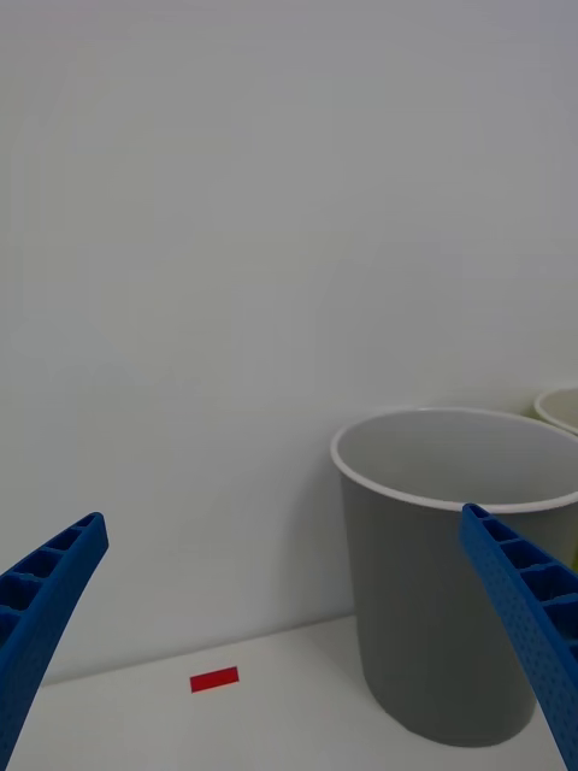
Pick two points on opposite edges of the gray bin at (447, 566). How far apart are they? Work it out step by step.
Real size ≈ 28.9 cm
Edge pixels: (453, 408), (453, 745)
Apparent size = 745 - 408 = 337 px
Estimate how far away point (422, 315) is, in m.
0.47
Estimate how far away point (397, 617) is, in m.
0.36
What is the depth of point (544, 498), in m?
0.41
